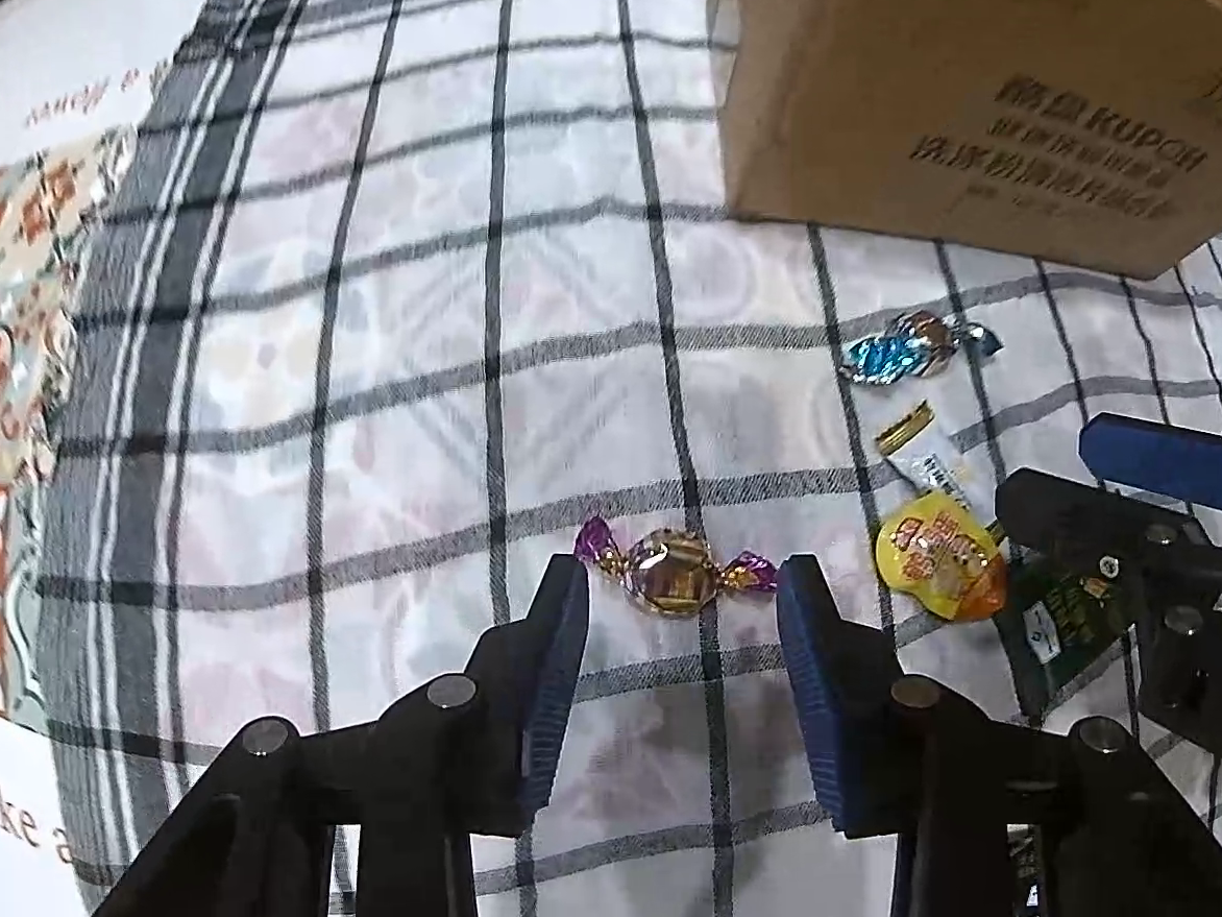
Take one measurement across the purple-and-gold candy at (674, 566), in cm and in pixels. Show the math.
Actual size ~ 2.4 cm
Edges: (660, 611), (686, 531)
Size in pixels = sqrt((686 - 660)**2 + (611 - 531)**2) = 84 px
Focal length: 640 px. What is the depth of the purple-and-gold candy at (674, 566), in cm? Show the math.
Depth = focal length * actual size / size in pixels = 640 * 2.4 / 84 = 18.3 cm
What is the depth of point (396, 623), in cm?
16.9
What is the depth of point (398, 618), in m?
0.169
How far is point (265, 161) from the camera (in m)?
0.215
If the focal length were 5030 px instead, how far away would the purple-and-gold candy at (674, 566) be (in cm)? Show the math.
Depth = focal length * actual size / size in pixels = 5030 * 2.4 / 84 = 143.7 cm
